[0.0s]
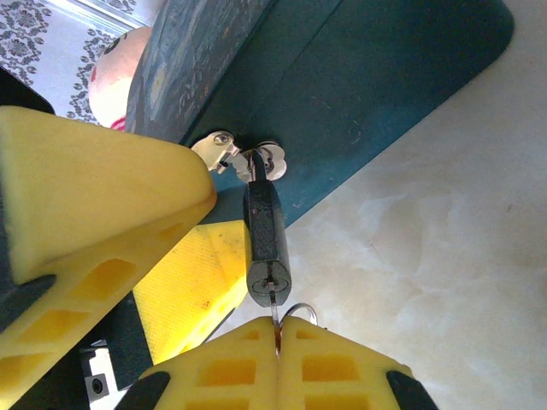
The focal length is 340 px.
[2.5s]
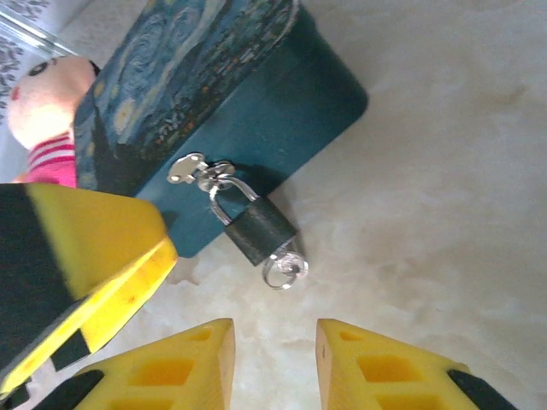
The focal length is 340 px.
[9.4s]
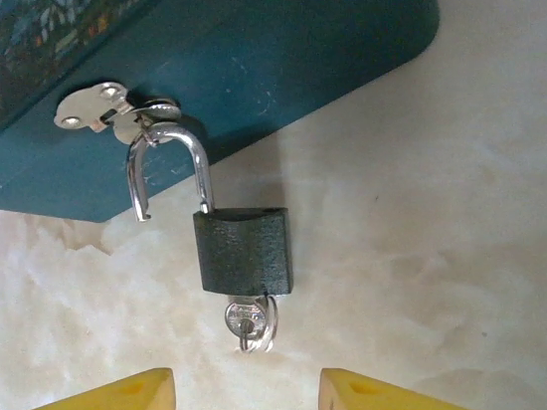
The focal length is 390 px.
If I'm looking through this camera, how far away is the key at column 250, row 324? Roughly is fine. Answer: 14cm.
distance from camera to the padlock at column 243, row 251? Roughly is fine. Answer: 13cm.
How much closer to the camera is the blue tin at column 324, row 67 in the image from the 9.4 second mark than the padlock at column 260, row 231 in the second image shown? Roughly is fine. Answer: 5cm.
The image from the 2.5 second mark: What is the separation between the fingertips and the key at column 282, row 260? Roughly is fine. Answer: 9cm.
